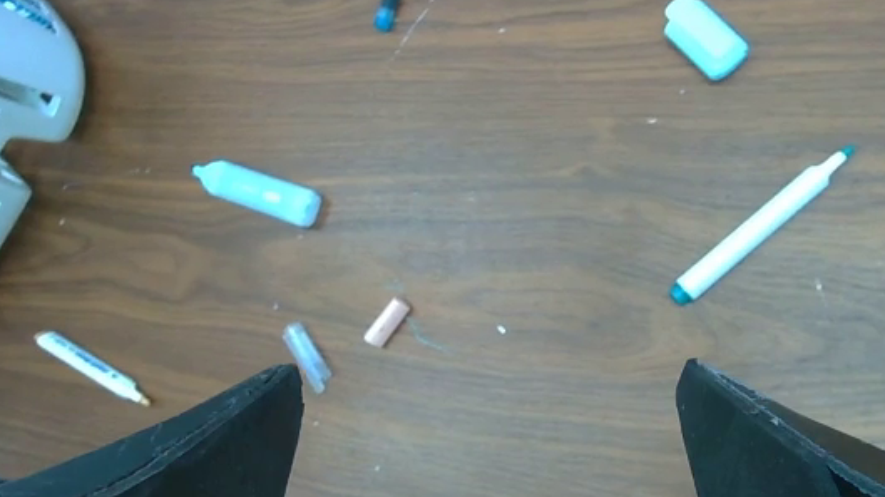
Is the light blue cap near [698, 30] right of the claw? Return JSON. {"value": true}
Could you work out how the white pen near [805, 188] must move to reach the light blue cap near [698, 30], in terms of the camera's left/right, up/down and forward/back? I need it in cm. Use signs: + is right and down and forward. Return JSON. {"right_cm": -4.8, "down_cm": -8.2, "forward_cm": 1.3}
